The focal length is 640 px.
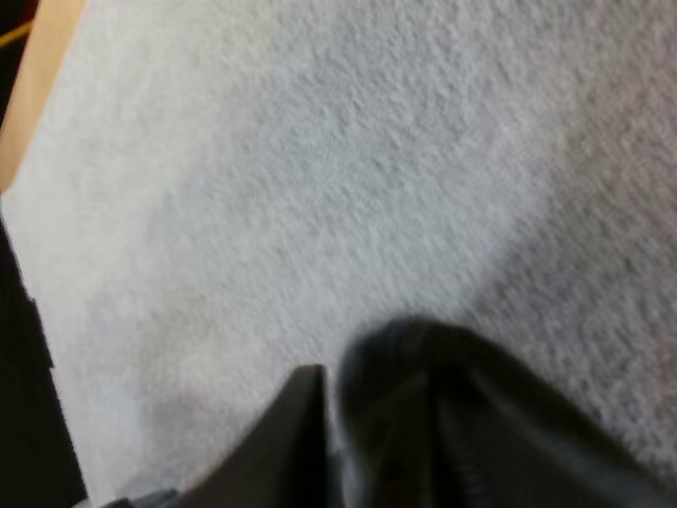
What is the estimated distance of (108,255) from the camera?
1.643 feet

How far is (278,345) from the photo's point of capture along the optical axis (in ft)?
1.125

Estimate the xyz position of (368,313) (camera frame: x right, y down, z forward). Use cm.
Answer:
(1.0, 2.2, 28.2)

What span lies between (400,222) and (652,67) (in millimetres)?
108

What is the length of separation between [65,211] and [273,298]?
30.4 centimetres

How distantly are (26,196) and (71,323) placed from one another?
137mm

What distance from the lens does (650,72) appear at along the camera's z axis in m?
0.174

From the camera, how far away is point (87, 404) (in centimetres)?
60.6

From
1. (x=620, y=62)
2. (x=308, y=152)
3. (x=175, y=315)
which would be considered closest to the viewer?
(x=620, y=62)

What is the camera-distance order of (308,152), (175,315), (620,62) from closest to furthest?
(620,62), (308,152), (175,315)

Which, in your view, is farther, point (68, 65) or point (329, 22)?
point (68, 65)

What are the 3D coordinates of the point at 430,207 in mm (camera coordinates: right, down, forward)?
(32, -21, 242)

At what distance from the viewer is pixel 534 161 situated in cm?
20.5

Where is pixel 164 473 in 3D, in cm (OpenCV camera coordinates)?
(-13.8, 15.9, 49.2)

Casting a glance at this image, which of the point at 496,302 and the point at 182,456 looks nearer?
the point at 496,302

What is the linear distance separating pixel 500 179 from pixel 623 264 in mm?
49

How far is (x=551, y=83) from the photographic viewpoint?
19.6 cm

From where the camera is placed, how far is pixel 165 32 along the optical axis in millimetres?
367

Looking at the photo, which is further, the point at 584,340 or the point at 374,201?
the point at 374,201

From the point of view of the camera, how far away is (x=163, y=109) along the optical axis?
0.387 m

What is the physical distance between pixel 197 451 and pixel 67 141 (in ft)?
0.882

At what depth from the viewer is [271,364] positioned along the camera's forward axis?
13.87 inches
